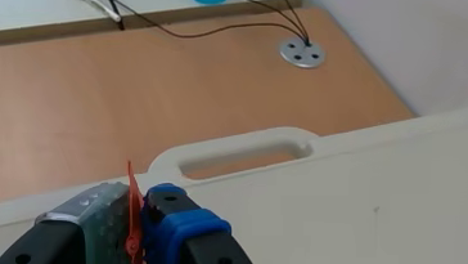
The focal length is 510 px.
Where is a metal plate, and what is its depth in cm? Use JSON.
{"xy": [306, 56], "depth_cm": 79.9}
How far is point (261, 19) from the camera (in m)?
0.85
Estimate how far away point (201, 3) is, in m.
0.85
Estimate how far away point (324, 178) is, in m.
0.35
